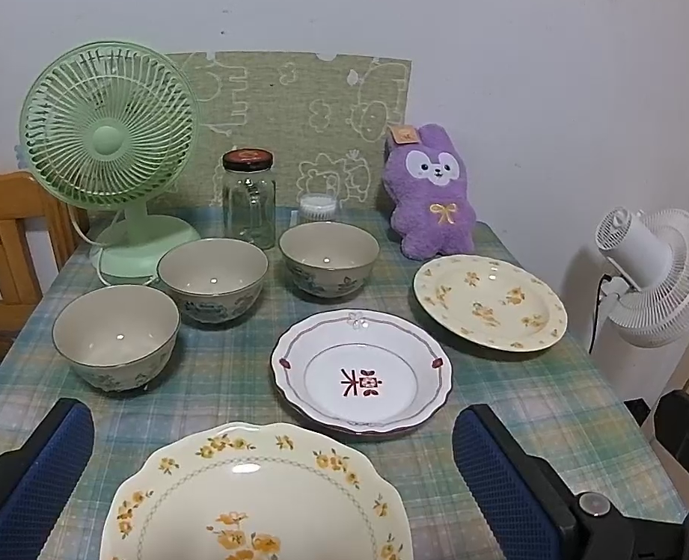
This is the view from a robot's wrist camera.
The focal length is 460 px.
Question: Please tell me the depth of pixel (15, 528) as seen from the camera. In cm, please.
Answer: 6.1 cm or so.

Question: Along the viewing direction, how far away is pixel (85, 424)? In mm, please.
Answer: About 99 mm.

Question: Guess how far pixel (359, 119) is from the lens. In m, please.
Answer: 0.728 m or so.

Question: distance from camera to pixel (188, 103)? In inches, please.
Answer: Depth: 19.1 in.

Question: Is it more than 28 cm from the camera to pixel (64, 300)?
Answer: Yes

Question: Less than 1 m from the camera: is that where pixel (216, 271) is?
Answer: Yes

